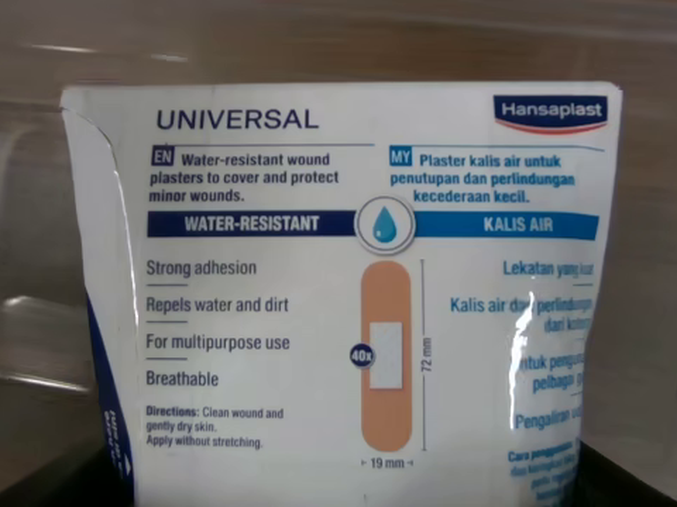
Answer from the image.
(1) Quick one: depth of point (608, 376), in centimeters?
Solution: It's roughly 16.0 cm from the lens.
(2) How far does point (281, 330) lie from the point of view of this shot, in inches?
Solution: Point (281, 330) sits about 2.5 in away.
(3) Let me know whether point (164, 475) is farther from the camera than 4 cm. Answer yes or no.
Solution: yes
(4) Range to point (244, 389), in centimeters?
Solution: It's 6.4 cm away.
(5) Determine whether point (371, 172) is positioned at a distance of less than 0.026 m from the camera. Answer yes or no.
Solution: no
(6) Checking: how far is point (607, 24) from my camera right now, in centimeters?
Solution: 14.8 cm.
